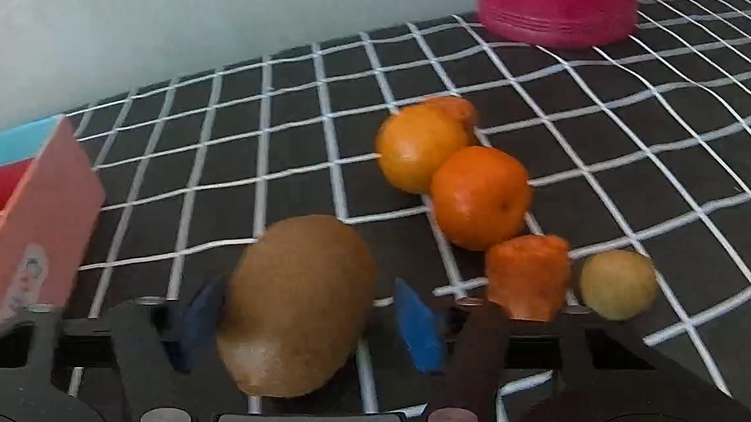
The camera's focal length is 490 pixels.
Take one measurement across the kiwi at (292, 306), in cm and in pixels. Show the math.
Actual span: about 4.1 cm
Edge pixels: (229, 289), (363, 325)
Span in pixels = sqrt((363 - 229)^2 + (325 - 289)^2) = 139 px
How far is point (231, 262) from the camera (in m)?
0.210
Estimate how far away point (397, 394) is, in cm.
14.3
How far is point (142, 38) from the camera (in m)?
0.397
